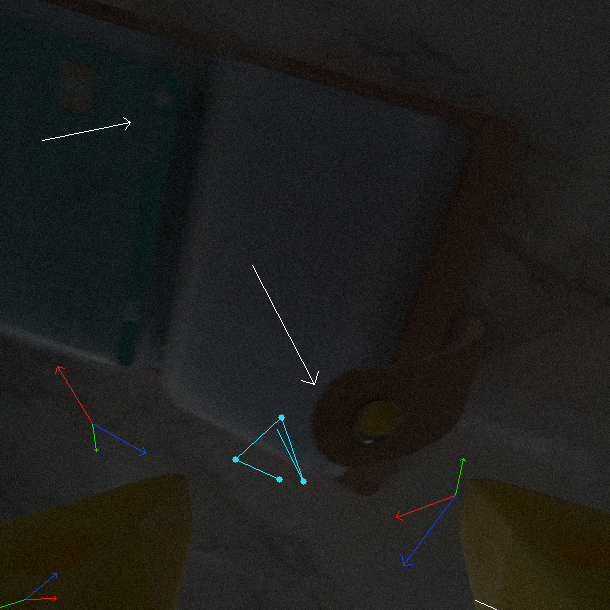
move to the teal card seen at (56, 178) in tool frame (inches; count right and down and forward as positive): -2.9, -1.9, 2.6
